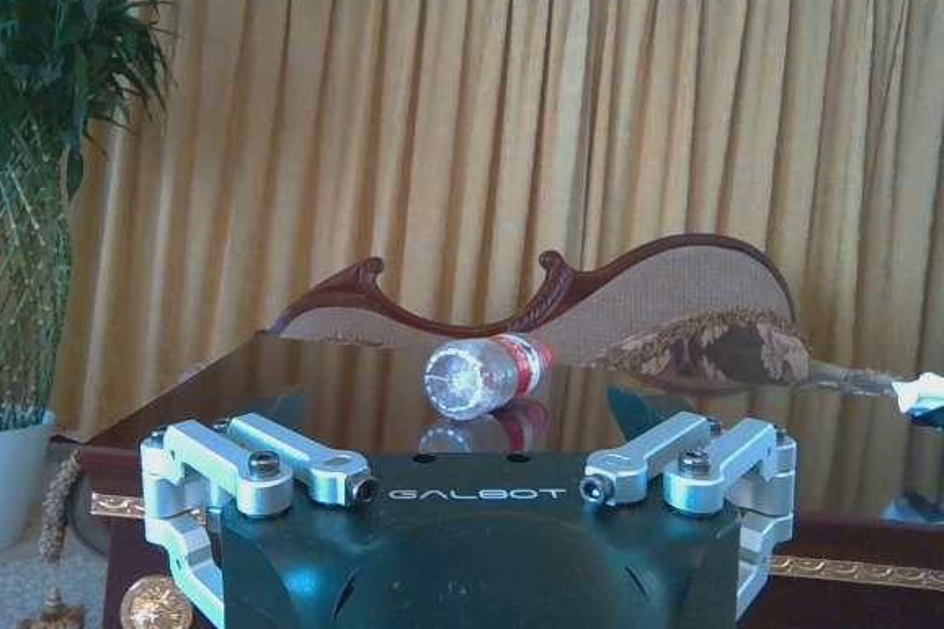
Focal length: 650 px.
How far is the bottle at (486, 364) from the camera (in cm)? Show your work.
Real size ≈ 5.8 cm
Edge pixels: (482, 338), (493, 409)
Apparent size = √((493 - 482)² + (409 - 338)²) = 72 px
Distance = focal length × real size / apparent size = 650 × 5.8 / 72 = 52.4 cm
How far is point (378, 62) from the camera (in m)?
2.532
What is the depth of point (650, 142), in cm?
262.0
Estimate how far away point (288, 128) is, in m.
2.517
